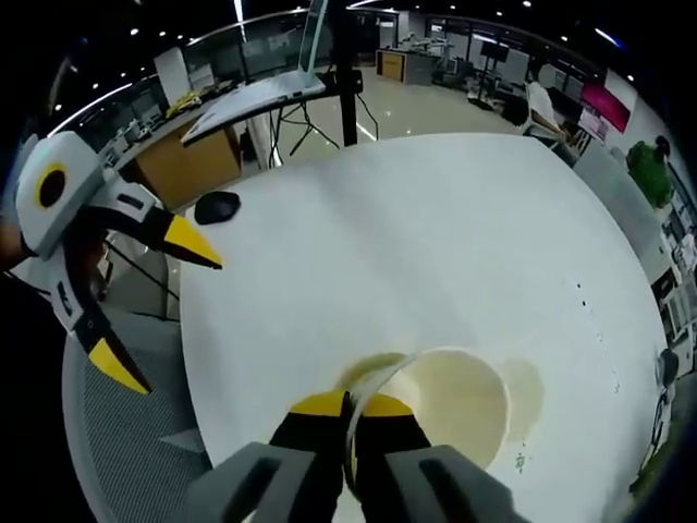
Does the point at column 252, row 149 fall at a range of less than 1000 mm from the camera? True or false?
false
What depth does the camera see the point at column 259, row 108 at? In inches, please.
Looks like 10.8 in.
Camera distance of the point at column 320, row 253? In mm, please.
I'd say 297 mm.
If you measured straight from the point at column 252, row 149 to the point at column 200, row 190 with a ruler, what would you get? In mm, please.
About 618 mm, straight-line.
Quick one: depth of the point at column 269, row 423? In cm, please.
It's roughly 19.6 cm from the lens.
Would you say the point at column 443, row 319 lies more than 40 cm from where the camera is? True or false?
false
